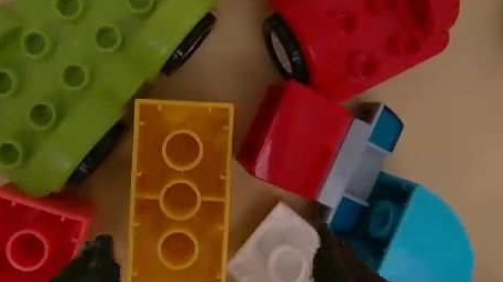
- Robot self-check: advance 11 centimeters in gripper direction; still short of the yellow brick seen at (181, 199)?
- No
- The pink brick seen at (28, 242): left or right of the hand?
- Left
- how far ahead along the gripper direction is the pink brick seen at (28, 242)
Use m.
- 0.038 meters
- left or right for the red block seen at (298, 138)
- Right
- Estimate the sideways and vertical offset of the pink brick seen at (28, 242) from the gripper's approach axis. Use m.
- 0.061 meters left; 0.032 meters down
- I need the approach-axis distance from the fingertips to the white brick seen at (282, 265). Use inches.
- 1.4 inches
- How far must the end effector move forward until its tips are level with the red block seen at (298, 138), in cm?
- 5.2 centimeters
